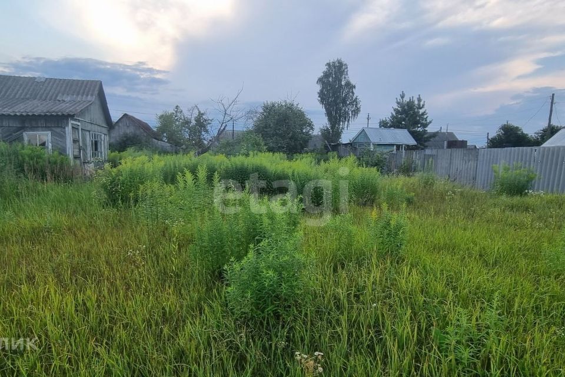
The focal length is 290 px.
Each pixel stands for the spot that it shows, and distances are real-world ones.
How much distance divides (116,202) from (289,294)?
3876 mm

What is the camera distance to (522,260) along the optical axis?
258cm

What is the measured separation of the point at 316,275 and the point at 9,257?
111 inches

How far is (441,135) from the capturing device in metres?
51.7

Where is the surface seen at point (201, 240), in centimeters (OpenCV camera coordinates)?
(-67, 43, 238)

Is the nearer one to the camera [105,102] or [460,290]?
[460,290]

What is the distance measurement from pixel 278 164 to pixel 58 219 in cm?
466

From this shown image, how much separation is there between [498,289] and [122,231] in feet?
11.8

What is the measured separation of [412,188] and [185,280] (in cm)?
644

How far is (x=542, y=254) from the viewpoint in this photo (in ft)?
8.46

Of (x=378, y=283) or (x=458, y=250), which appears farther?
(x=458, y=250)

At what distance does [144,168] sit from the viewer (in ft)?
16.1

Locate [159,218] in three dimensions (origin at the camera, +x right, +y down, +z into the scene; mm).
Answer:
(-1450, 356, 3393)

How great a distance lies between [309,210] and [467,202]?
3.20 metres

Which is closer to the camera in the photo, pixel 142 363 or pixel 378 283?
pixel 142 363

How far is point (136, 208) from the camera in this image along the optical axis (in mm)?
3910

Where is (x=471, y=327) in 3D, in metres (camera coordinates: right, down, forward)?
(1.00, 0.73, 1.53)

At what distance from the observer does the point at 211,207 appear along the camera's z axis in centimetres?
332

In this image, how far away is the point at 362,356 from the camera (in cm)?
151

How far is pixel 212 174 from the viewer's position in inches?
253

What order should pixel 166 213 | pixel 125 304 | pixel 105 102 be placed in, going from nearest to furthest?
pixel 125 304 → pixel 166 213 → pixel 105 102

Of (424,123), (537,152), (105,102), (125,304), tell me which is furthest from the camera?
(424,123)

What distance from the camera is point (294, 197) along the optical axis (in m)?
4.89
